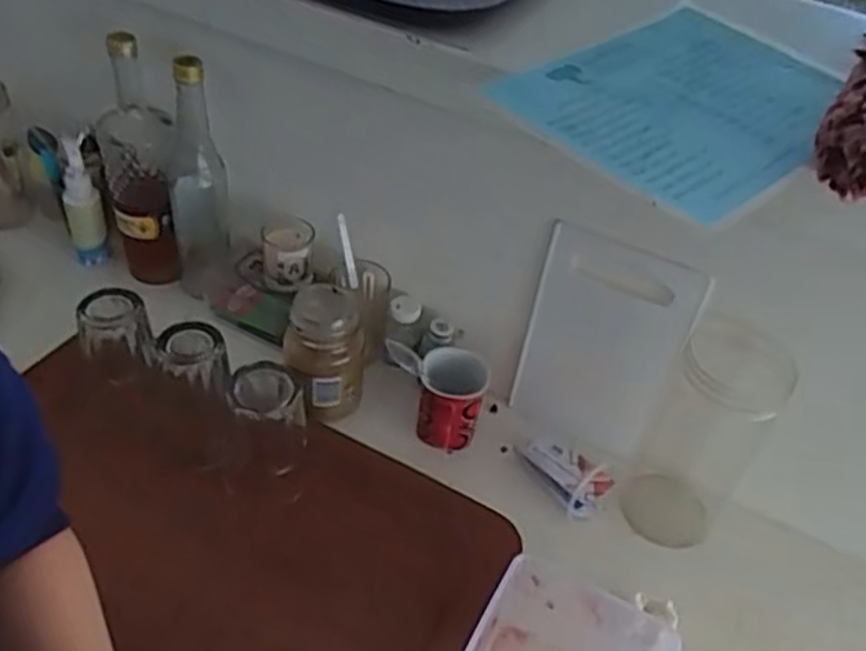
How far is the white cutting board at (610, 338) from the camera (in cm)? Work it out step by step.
Opposite edges: (631, 245), (561, 438)
True size ≈ 18.9 cm
Apparent size = √((631 − 561)² + (438 − 245)²) = 205 px
Focal length ≈ 800 px
Depth = focal length × true size / apparent size = 800 × 18.9 / 205 = 73.8 cm
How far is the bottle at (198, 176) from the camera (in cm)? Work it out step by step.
Opposite edges: (173, 57), (205, 294)
True size ≈ 24.1 cm
Apparent size = √((205 − 173)² + (294 − 57)²) = 239 px
Depth = focal length × true size / apparent size = 800 × 24.1 / 239 = 80.7 cm
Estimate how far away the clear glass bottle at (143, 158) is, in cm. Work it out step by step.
Opposite edges: (127, 31), (143, 282)
True size ≈ 26.2 cm
Apparent size = √((143 − 127)² + (282 − 31)²) = 252 px
Depth = focal length × true size / apparent size = 800 × 26.2 / 252 = 83.2 cm
